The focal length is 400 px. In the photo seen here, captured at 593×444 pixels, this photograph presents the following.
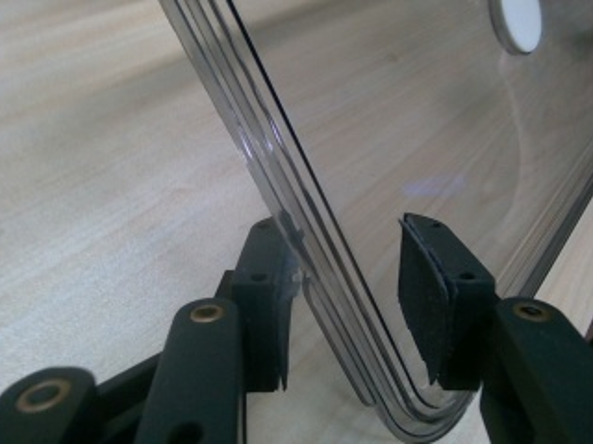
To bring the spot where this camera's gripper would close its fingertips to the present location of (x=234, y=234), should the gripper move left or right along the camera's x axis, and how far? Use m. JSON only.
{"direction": "left", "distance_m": 0.034}

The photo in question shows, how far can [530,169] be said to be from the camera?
0.676 feet

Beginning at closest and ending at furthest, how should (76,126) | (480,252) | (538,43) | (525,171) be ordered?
(76,126)
(480,252)
(525,171)
(538,43)

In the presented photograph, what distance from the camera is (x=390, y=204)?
16.4cm

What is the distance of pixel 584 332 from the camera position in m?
0.170

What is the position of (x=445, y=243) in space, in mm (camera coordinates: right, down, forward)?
(32, 5, 86)

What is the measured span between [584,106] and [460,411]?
23.3 centimetres

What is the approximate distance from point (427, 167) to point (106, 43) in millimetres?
138

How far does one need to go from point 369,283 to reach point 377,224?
2.9 centimetres

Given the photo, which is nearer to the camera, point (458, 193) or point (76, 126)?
point (76, 126)

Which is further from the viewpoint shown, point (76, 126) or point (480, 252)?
point (480, 252)

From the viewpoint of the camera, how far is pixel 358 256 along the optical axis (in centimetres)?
14.5

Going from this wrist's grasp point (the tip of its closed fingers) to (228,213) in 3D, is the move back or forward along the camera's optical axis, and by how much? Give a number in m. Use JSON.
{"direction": "forward", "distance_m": 0.025}

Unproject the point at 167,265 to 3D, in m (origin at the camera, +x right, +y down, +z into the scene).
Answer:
(-0.039, 0.013, 0.124)

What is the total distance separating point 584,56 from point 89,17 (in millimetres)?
313

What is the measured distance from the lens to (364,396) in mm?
123

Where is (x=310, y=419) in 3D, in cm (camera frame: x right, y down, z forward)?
(0.4, 6.0, 12.1)

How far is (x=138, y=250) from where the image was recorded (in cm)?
12.3

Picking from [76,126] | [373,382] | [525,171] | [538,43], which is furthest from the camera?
[538,43]

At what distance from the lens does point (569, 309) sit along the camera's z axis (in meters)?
0.173

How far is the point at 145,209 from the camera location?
5.05 inches

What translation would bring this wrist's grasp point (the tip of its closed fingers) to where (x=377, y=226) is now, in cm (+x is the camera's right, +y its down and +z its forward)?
(1.9, -0.6, 4.4)

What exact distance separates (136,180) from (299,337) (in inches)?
2.87

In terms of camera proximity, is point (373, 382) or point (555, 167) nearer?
point (373, 382)

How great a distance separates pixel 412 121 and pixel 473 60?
75mm

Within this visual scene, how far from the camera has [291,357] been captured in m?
0.126

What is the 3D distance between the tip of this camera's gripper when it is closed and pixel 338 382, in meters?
0.046
